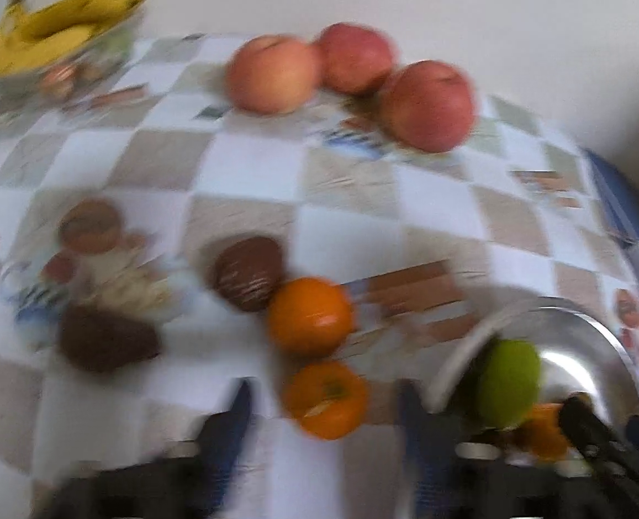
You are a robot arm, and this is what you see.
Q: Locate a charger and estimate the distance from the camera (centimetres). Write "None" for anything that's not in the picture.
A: None
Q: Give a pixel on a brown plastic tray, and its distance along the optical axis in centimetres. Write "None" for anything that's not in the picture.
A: None
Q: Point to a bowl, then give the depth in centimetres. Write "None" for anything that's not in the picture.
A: (589, 327), 18.0 cm
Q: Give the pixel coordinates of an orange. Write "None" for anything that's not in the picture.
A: (326, 399)
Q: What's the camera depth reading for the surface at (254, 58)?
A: 21.5 cm
